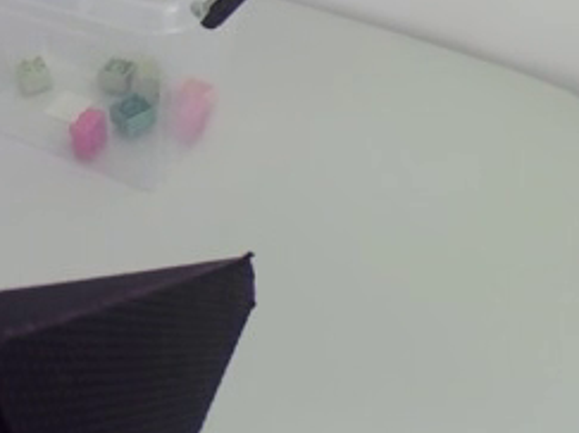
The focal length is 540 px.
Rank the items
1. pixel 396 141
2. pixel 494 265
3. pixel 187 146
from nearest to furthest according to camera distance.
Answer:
pixel 494 265 → pixel 187 146 → pixel 396 141

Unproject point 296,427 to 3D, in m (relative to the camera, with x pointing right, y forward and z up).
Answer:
(-0.001, 0.327, -0.133)

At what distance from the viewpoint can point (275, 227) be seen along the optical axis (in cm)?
44.1

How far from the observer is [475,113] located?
0.593 m

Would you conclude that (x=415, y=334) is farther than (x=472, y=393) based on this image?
Yes

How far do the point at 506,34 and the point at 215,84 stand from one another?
40.9cm

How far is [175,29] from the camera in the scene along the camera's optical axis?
1.026 ft

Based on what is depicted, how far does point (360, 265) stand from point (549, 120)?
35.6 centimetres

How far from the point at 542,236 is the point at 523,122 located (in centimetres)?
19.1

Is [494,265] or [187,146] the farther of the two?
[187,146]

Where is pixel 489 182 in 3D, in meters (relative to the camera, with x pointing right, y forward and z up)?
(0.197, 0.510, 0.032)

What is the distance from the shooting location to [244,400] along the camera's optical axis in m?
0.336

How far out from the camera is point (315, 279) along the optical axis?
409 mm

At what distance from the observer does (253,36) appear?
645 mm

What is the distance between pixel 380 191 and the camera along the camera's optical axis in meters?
0.483

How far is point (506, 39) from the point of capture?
0.679 m

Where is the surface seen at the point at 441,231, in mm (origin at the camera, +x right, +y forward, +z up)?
(131, 456, -15)

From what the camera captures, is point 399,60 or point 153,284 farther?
point 399,60

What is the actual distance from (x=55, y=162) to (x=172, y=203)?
4.68 inches

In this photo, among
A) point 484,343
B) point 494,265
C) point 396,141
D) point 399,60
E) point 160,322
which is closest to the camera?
point 160,322

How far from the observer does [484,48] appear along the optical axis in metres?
0.700

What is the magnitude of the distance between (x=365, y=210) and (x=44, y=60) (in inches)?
11.53

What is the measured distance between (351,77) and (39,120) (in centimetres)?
35.0
